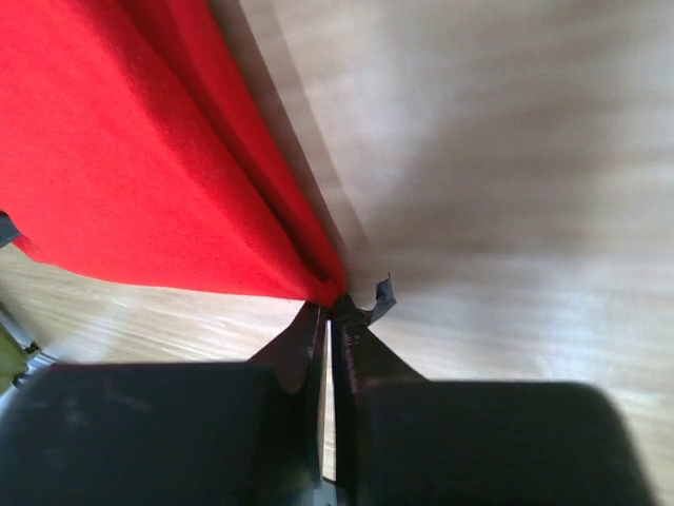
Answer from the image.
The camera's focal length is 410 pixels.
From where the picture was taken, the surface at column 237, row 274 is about 16cm away.
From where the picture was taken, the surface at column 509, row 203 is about 10cm away.
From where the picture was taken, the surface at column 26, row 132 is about 16cm away.
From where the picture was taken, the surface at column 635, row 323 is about 10cm away.
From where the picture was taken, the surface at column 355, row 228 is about 13cm away.
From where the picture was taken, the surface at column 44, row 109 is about 14cm away.
